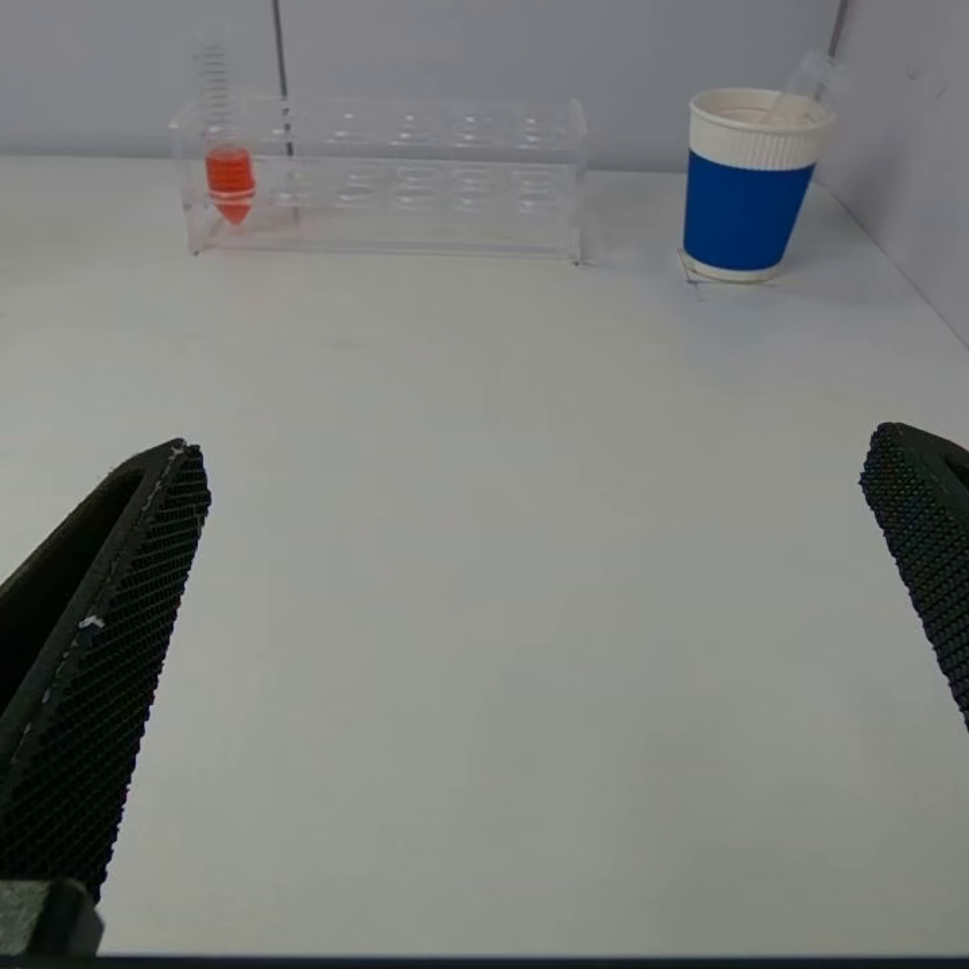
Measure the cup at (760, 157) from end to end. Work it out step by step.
True size ≈ 10.9 cm
Edges: (753, 281), (764, 89)
Size in the image = sqrt((764 - 753)^2 + (281 - 89)^2) = 192 px
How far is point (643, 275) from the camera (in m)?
0.514
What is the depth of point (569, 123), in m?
0.647
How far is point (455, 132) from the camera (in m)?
0.663
